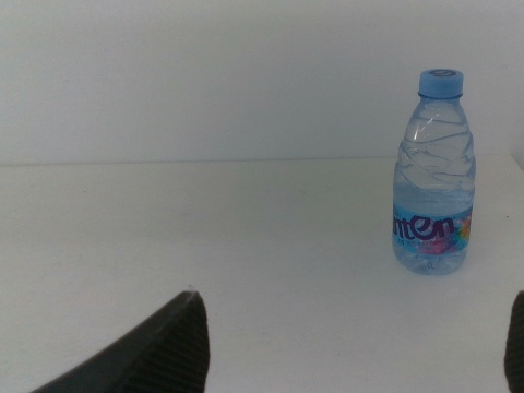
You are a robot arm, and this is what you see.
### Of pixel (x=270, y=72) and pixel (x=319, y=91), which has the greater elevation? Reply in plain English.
The one that's higher is pixel (x=270, y=72).

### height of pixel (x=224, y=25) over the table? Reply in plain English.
Relative to the table, the height of pixel (x=224, y=25) is 16.7 centimetres.

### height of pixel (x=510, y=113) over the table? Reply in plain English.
Pixel (x=510, y=113) is 5.8 centimetres above the table.

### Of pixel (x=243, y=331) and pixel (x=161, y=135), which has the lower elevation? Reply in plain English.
The one that's lower is pixel (x=243, y=331).

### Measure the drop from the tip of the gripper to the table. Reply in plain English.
The fingertips are 17.1 centimetres off the table.

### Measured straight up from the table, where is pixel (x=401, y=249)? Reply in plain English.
Relative to the table, the height of pixel (x=401, y=249) is 2.1 centimetres.

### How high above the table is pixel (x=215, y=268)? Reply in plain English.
Measured up from the table, pixel (x=215, y=268) is at 0.0 centimetres.

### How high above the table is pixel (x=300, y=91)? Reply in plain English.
Measured up from the table, pixel (x=300, y=91) is at 8.9 centimetres.

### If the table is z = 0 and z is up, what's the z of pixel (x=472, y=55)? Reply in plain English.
Pixel (x=472, y=55) is 12.9 centimetres above the table.

